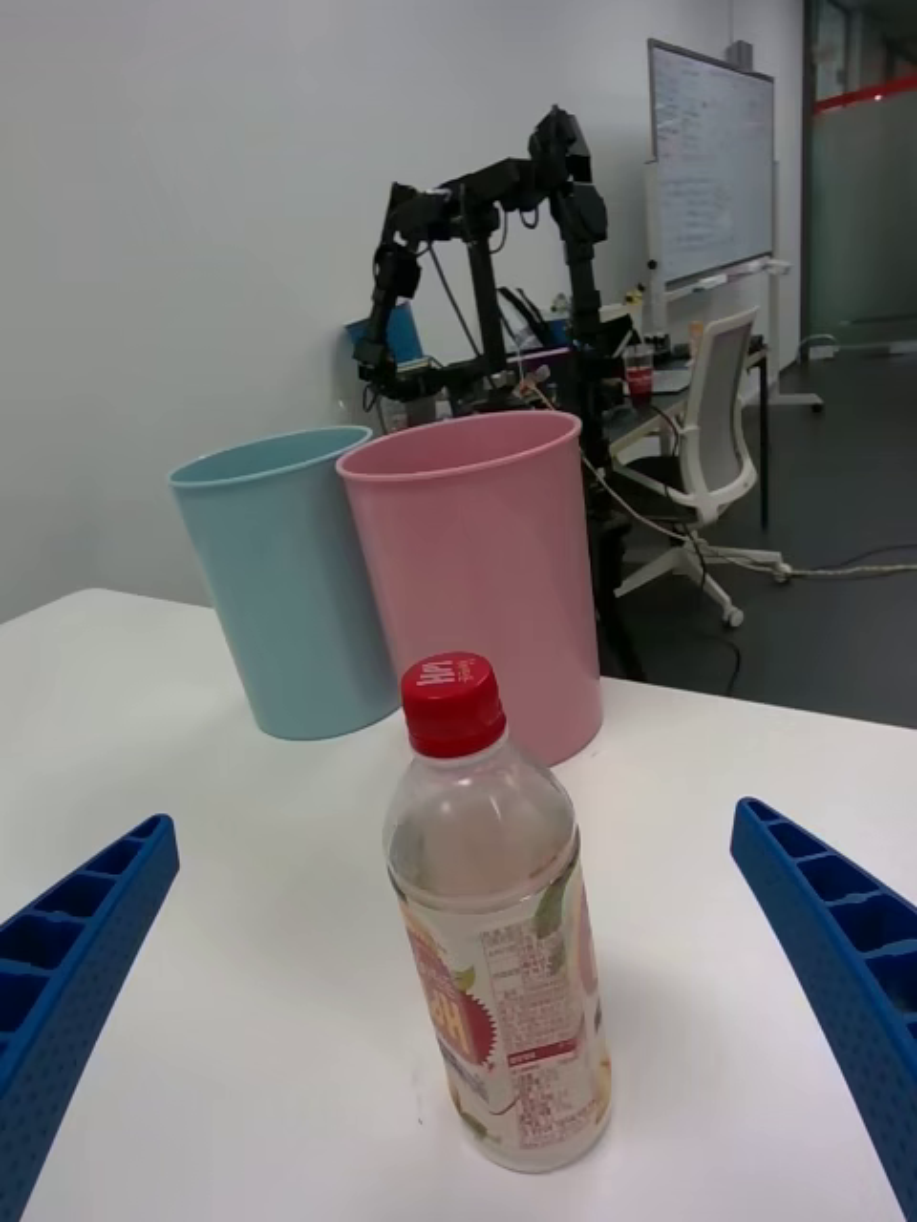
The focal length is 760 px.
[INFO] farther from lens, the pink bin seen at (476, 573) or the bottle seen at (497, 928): the pink bin
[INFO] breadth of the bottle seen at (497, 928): 64 millimetres
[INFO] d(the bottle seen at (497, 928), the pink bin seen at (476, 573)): 249 millimetres
